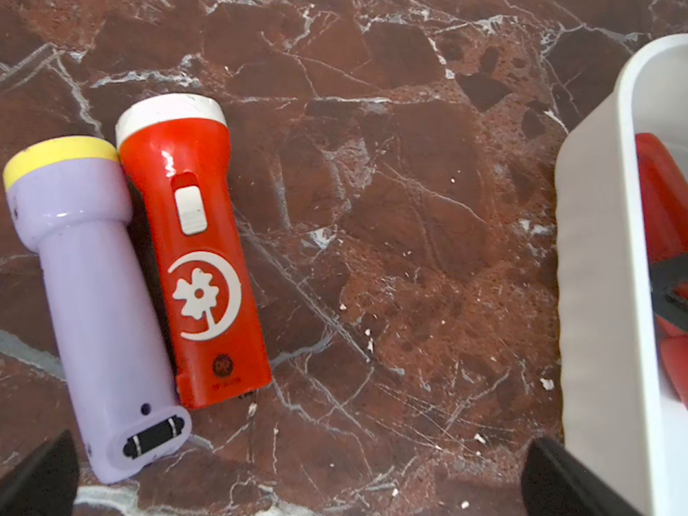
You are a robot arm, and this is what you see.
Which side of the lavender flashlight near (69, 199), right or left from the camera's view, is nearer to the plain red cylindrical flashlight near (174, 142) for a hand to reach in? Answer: Right.
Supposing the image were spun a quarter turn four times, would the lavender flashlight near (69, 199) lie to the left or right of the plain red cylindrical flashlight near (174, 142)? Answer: Left.
